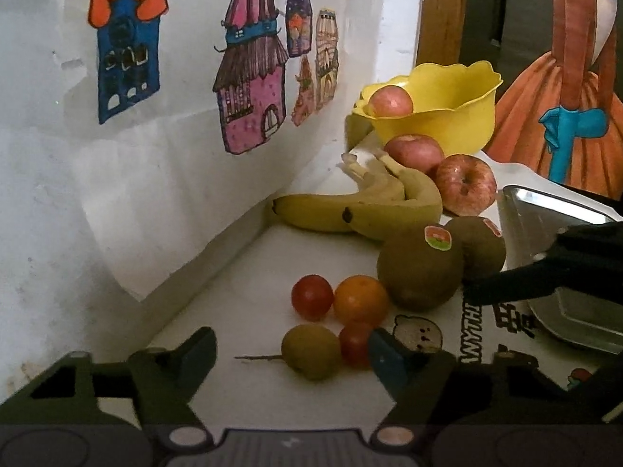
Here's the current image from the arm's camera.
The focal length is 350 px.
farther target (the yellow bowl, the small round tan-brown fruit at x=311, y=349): the yellow bowl
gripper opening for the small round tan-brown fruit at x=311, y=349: 0.030 m
